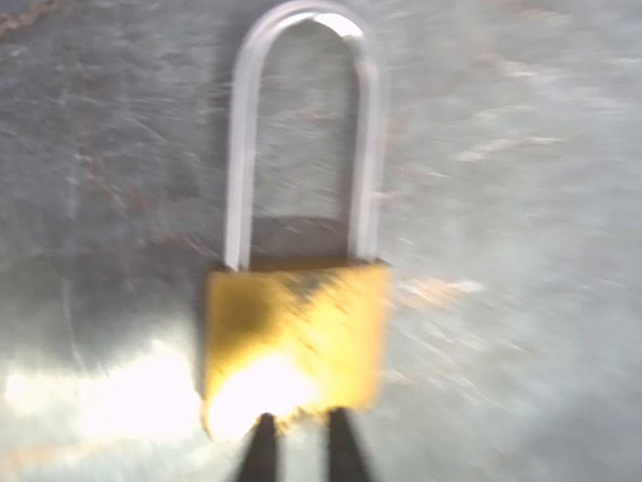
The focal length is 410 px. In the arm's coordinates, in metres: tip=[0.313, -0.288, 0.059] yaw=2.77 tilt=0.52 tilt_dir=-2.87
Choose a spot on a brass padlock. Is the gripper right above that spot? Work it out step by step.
Brass padlock: pixel (295, 337)
Spot straight below the gripper: (251, 377)
Error right in the picture ≈ 0.013 m
Error up in the picture ≈ 0.010 m
Picture right, in the arm's axes = (cos(yaw), sin(yaw)) = (cos(2.77), sin(2.77)) = (-0.932, 0.363)
Picture up, in the arm's axes = (-sin(yaw), cos(yaw)) = (-0.363, -0.932)
Move = error right · picture right + error up · picture up = 0.013 · (-0.932, 0.363) + 0.010 · (-0.363, -0.932) = (-0.016, -0.005) m
New position = tip + move = (0.313, -0.288) + (-0.016, -0.005) = (0.297, -0.293) m
Distance to move = √((-0.016)² + (-0.005)²) = 0.017 m
Lined up (within 0.02 m)? 0.017 < 0.02, so yes
